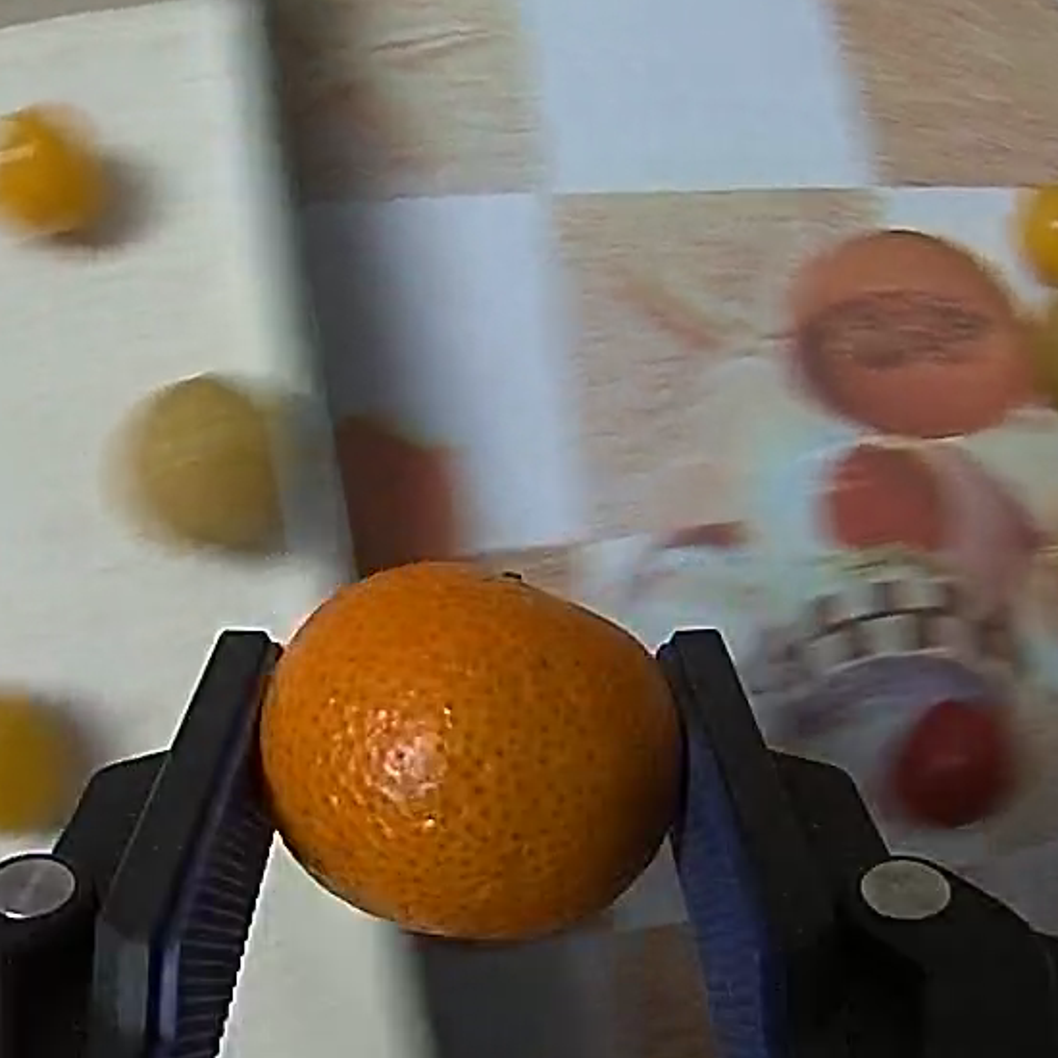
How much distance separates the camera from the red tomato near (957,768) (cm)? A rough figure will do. 17 cm
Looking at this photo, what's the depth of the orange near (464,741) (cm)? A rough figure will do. 9 cm
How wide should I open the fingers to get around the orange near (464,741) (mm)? 37 mm
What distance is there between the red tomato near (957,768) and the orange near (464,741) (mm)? 113 mm
